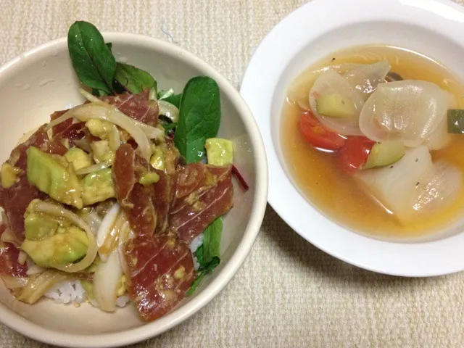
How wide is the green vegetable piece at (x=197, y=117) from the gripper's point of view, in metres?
0.022 m
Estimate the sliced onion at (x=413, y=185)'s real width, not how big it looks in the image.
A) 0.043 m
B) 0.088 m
A) 0.043 m
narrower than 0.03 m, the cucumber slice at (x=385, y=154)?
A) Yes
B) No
A) Yes
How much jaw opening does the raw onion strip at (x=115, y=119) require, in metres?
0.007 m
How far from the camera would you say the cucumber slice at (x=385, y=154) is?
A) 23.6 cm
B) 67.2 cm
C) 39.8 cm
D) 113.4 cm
C) 39.8 cm
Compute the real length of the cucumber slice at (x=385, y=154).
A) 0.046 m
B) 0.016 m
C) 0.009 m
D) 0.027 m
D) 0.027 m
